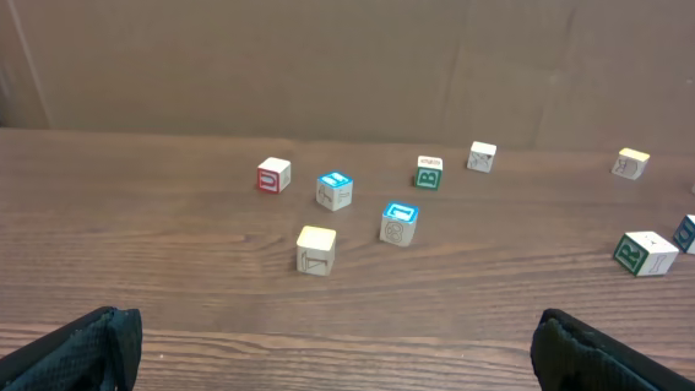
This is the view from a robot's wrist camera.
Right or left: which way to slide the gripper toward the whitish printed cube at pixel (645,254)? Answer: Right
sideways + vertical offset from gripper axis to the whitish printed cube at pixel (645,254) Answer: Right 0.295 m and down 0.138 m
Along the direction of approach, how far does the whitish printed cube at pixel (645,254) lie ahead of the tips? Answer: ~0.226 m
